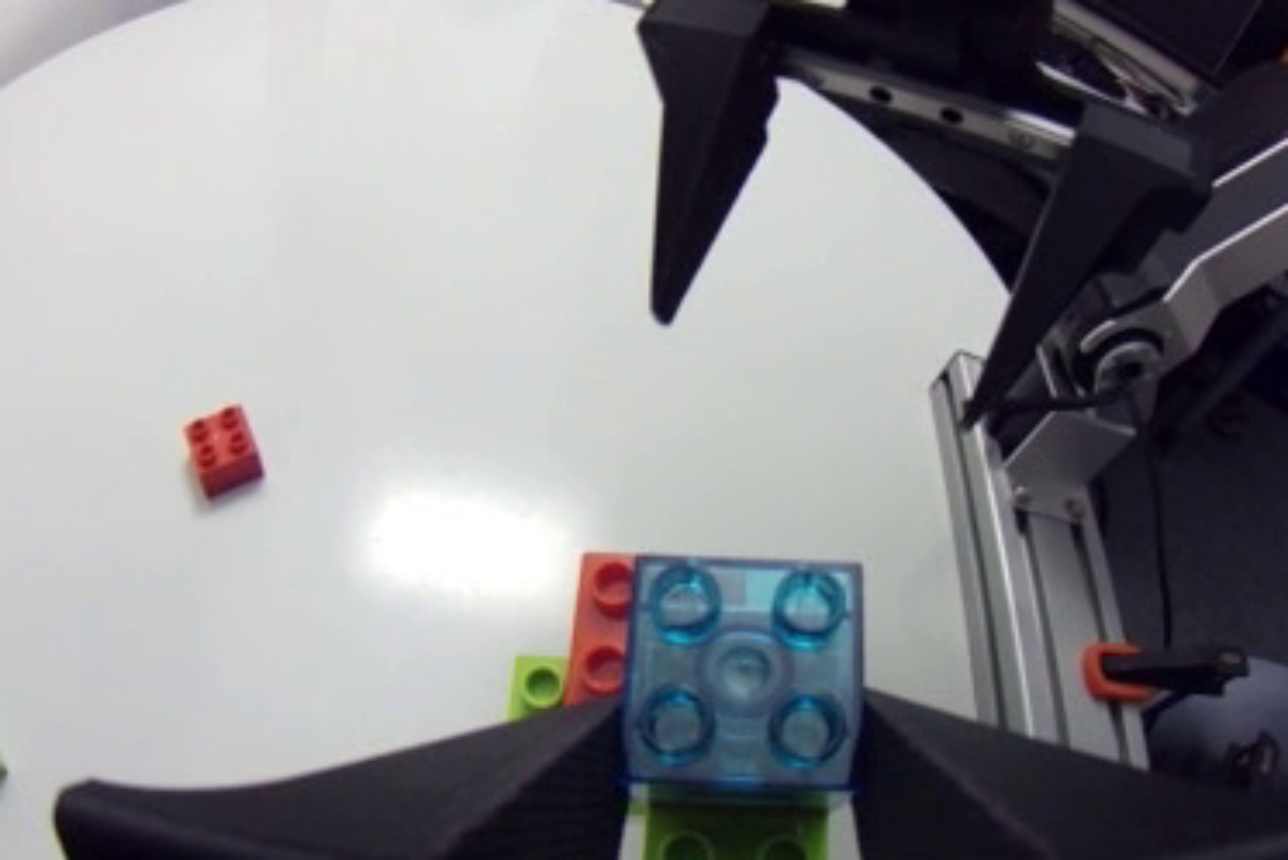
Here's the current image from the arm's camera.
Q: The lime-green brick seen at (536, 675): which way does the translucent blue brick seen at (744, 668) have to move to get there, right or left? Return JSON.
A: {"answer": "left"}
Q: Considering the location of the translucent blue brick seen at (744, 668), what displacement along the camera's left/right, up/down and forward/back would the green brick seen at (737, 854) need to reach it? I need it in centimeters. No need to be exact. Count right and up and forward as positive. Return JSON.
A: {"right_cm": 0, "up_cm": 3, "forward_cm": -1}
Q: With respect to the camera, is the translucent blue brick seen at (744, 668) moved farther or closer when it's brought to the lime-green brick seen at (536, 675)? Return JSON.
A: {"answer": "farther"}
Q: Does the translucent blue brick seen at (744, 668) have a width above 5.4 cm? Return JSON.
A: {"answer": false}
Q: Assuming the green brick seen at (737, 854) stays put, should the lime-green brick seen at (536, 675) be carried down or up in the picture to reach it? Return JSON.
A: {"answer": "down"}
